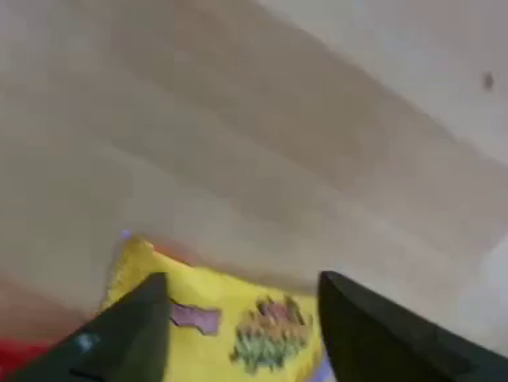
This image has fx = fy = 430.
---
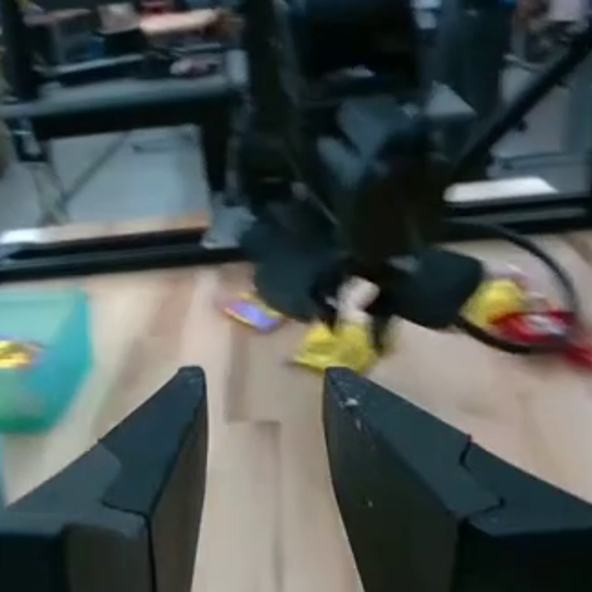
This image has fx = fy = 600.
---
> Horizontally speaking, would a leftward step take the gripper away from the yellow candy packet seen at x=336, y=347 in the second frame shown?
yes
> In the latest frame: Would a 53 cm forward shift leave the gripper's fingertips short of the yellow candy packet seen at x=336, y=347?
no
